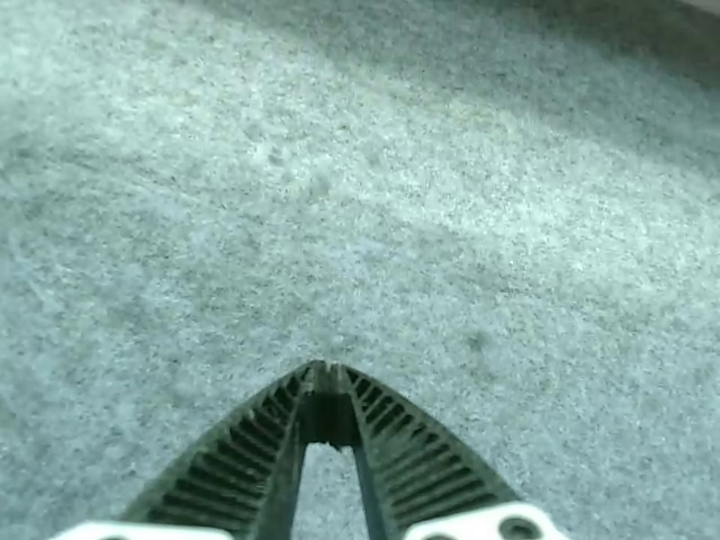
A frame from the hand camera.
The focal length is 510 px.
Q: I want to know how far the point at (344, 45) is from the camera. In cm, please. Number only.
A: 24.6
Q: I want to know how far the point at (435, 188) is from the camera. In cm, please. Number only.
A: 22.5
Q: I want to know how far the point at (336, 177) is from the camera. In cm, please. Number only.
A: 21.2
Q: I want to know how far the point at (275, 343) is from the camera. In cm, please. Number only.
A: 17.5
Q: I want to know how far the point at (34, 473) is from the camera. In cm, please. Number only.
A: 14.1
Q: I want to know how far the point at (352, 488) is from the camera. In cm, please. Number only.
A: 16.2
